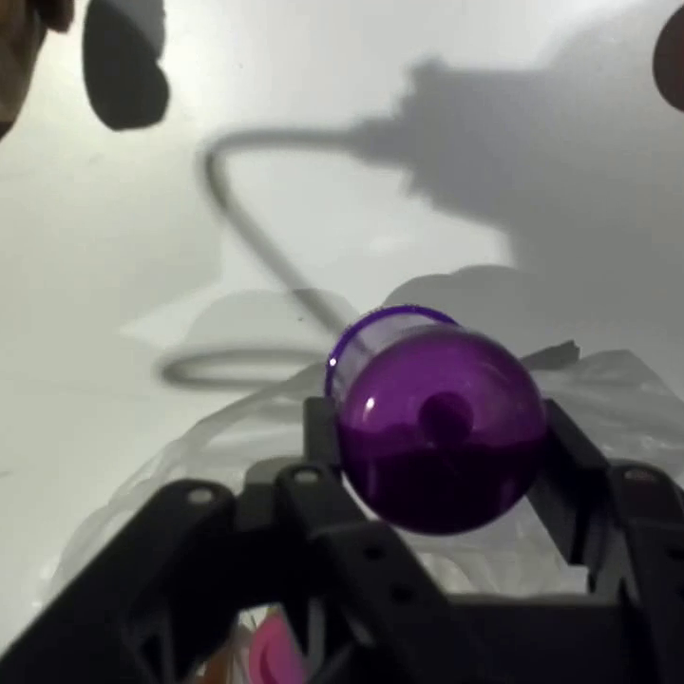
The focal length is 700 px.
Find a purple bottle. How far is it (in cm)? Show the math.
Pixel: (430, 388)
Edge pixels: (340, 440), (539, 392)
Size in the image = √((539 − 340)² + (440 − 392)²) = 205 px
Actual size ≈ 4.3 cm
Depth = focal length × actual size ÷ size in the image = 700 × 4.3 ÷ 205 = 14.7 cm
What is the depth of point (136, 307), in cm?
26.3
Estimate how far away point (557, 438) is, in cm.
14.5
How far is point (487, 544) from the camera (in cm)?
26.4
